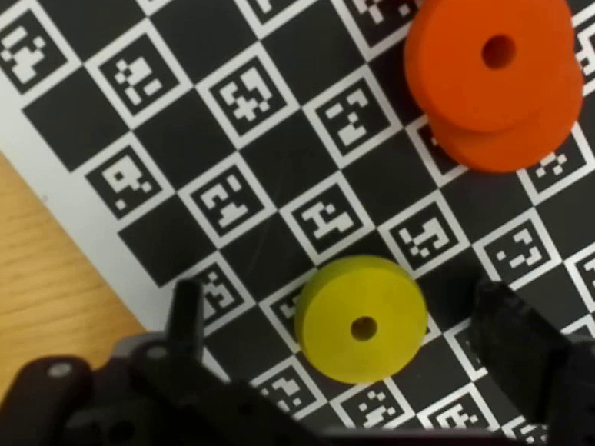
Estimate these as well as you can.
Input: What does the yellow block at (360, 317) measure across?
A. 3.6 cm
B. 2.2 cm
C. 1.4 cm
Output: A. 3.6 cm
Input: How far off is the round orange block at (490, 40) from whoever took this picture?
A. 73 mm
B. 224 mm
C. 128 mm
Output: C. 128 mm
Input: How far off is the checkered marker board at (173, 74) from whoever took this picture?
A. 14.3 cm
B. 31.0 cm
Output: A. 14.3 cm
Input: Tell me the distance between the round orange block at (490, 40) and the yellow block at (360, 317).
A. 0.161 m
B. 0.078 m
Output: B. 0.078 m
